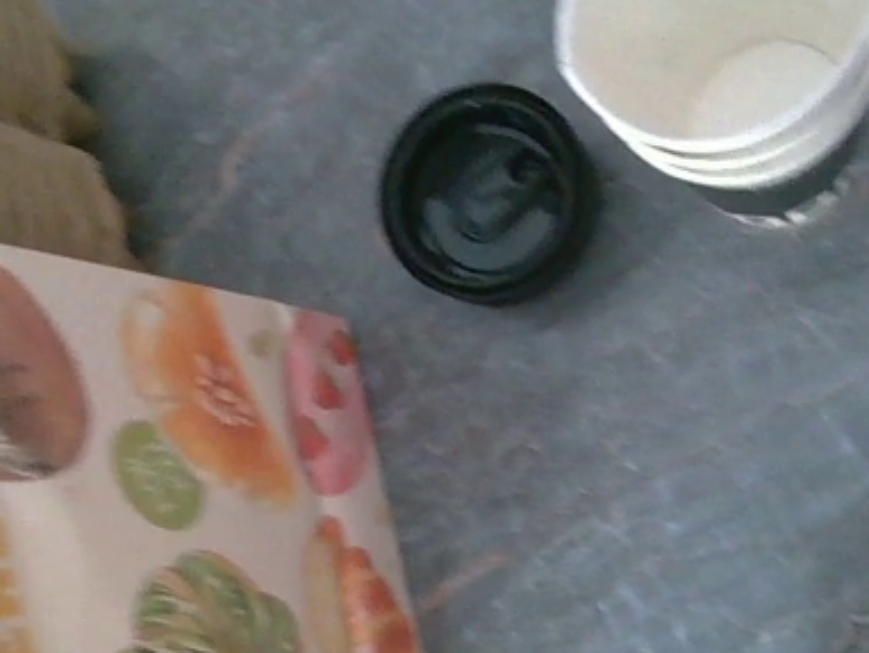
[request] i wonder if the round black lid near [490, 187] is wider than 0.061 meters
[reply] yes
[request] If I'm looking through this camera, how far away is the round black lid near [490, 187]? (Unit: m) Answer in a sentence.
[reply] The round black lid near [490, 187] lies at roughly 0.385 meters from the camera.
